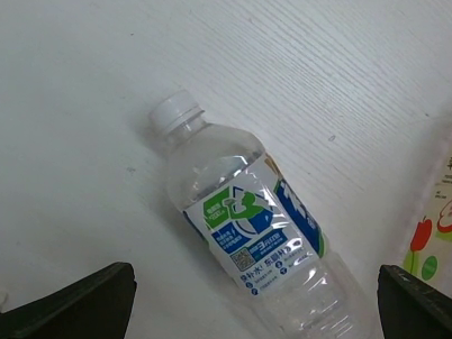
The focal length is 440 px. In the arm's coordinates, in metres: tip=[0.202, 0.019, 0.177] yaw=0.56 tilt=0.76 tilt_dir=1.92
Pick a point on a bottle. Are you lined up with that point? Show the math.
Bottle: at (228, 189)
Going straight down, the gripper lands at: (225, 227)
Offset right in the picture ≈ 0.002 m
Offset up in the picture ≈ 0.022 m
Picture right, in the arm's axes = (cos(yaw), sin(yaw)) = (cos(0.56), sin(0.56)) = (0.847, 0.531)
Picture up, in the arm's axes = (-sin(yaw), cos(yaw)) = (-0.531, 0.847)
Move = offset right × picture right + offset up × picture up = 0.002 × (0.847, 0.531) + 0.022 × (-0.531, 0.847) = (-0.010, 0.020) m
Target = tip + move = (0.202, 0.019) + (-0.010, 0.020) = (0.192, 0.039) m
Distance to move = √((-0.010)² + 0.020²) = 0.022 m
Lined up (within 0.02 m)? 0.022 ≥ 0.02, so no
